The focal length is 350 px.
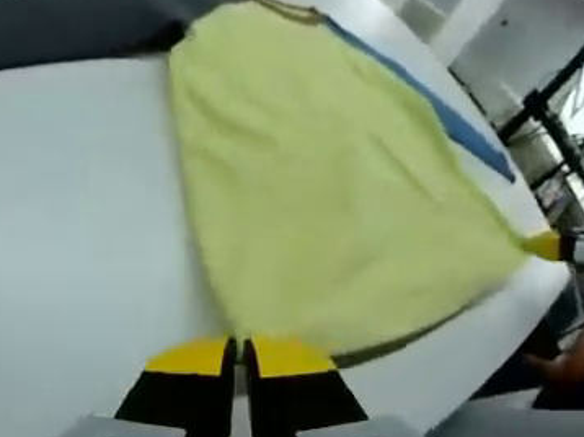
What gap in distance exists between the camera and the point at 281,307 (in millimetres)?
160

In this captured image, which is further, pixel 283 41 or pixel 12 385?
pixel 283 41

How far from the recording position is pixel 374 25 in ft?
2.014

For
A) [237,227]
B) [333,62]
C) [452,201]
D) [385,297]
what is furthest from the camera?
[333,62]

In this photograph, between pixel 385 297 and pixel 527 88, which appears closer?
pixel 385 297

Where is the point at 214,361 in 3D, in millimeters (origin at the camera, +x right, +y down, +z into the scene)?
(-22, 43, 96)

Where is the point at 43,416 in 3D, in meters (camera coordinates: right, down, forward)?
(-0.083, 0.073, 0.083)

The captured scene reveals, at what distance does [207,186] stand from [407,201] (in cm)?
16.0

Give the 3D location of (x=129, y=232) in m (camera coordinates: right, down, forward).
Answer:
(-0.072, 0.007, 0.143)

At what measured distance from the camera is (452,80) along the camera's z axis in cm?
69.8

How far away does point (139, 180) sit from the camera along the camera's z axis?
0.161 metres

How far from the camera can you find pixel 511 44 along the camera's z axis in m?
3.569

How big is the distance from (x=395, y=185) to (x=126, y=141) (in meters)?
0.200

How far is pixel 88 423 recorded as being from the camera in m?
0.057

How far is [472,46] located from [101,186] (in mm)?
5347

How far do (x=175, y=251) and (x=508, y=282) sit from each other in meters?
0.342

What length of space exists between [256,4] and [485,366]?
43.9 cm

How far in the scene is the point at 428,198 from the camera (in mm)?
285

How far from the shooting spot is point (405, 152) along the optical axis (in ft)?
1.038

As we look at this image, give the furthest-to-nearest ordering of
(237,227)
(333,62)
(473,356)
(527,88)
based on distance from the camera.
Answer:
(527,88) > (333,62) > (473,356) > (237,227)

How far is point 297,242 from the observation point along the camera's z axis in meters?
0.185

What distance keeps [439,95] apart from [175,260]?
565 mm

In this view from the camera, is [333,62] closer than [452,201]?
No
